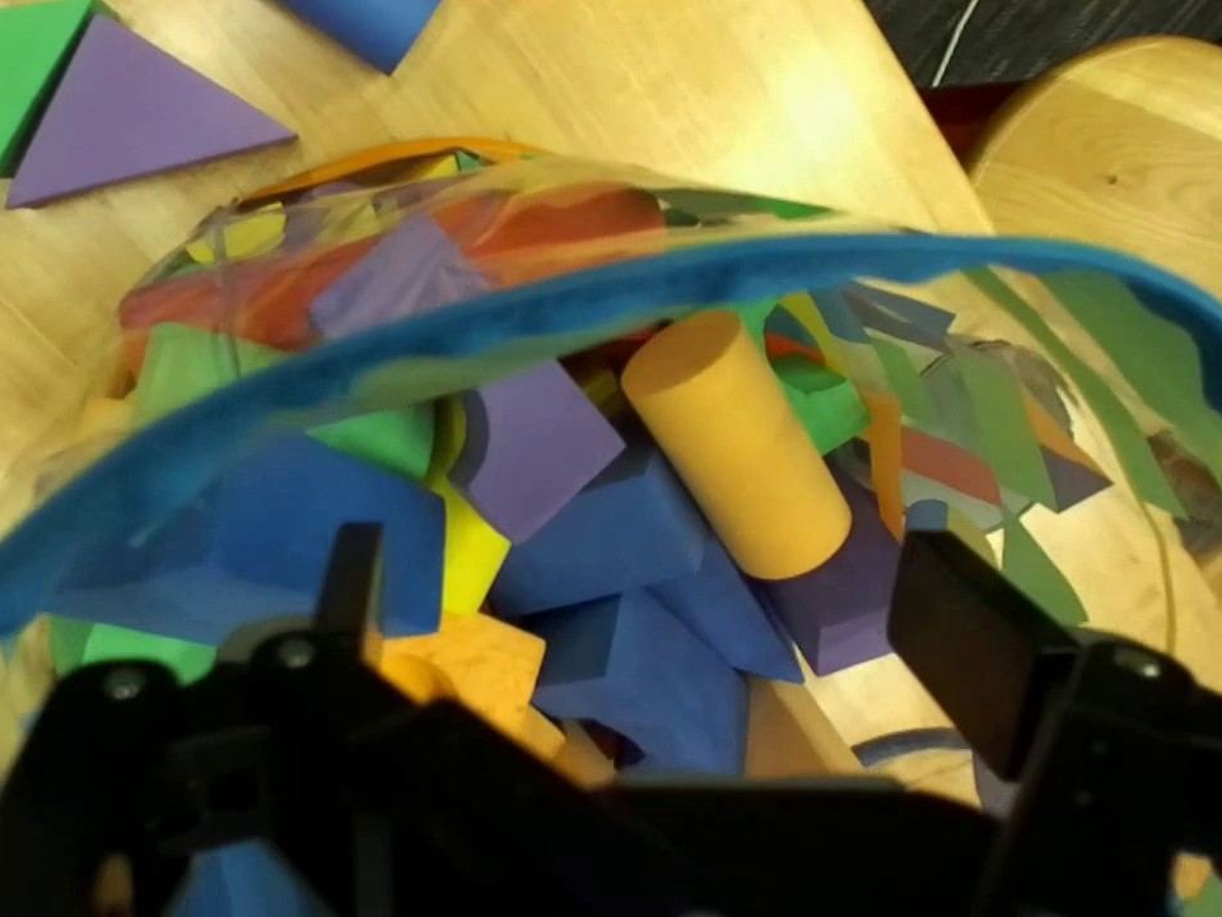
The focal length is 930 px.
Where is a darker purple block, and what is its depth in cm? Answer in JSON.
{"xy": [840, 625], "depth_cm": 29.0}
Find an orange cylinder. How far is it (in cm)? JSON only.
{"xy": [737, 446], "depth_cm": 25.6}
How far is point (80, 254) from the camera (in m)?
0.365
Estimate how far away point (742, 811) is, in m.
0.091
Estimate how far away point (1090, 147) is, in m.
0.759
